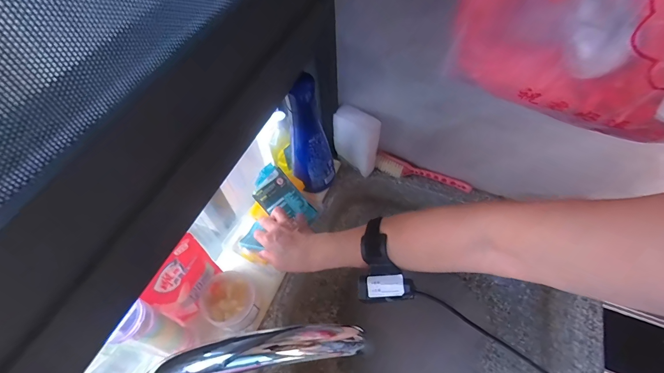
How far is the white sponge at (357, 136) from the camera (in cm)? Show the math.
Opposite edges: (361, 110), (361, 175)
Real size ≈ 13.5 cm
Size in pixels = 175 − 110 = 65 px
Focal length ≈ 320 px
Distance from the camera = focal length × real size ÷ size in pixels = 320 × 13.5 ÷ 65 = 66.5 cm
